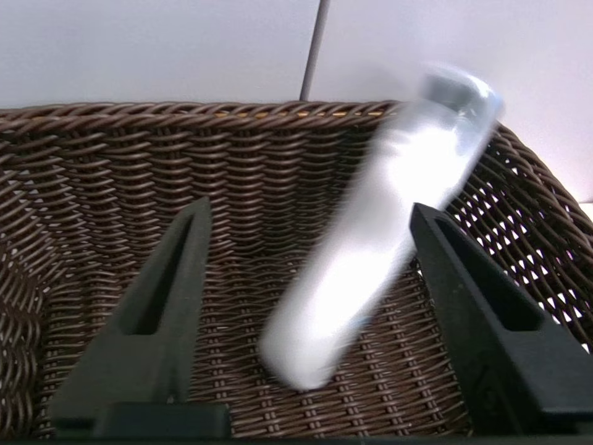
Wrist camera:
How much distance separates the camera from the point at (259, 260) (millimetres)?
Depth: 264 mm.
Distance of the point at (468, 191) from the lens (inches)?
9.8 in, roughly.
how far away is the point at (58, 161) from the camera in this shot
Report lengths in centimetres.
Approximately 18.6 cm.
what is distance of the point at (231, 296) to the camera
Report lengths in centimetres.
Around 24.4 cm.
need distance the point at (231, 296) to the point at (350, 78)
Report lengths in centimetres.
Somewhere around 14.4 cm.
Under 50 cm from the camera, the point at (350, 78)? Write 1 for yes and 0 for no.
1
